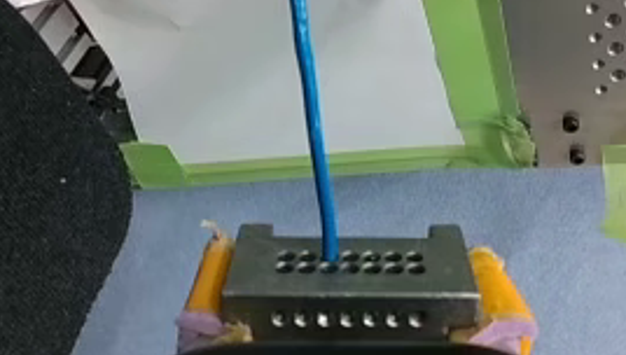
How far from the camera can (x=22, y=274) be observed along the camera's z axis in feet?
1.620

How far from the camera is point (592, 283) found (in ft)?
2.121

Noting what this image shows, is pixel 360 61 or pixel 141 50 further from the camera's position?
pixel 141 50

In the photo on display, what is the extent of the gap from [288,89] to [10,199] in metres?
0.202

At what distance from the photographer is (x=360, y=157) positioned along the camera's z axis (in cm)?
53.5

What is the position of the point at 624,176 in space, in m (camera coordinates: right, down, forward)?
(0.212, -0.001, 0.471)

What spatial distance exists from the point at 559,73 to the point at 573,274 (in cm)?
28.5

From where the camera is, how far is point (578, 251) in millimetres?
636

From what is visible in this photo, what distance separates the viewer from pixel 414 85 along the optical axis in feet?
1.511

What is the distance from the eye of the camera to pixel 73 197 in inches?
21.34

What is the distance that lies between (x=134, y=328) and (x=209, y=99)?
0.313 metres

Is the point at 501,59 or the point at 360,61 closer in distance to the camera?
the point at 501,59

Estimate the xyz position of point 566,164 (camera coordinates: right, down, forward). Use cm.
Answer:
(17.4, -0.9, 47.7)

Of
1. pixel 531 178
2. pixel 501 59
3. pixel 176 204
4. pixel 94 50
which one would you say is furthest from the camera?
pixel 176 204

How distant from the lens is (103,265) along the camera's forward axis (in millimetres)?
574

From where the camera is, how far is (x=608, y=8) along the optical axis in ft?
1.251

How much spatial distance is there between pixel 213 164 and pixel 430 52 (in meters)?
0.226
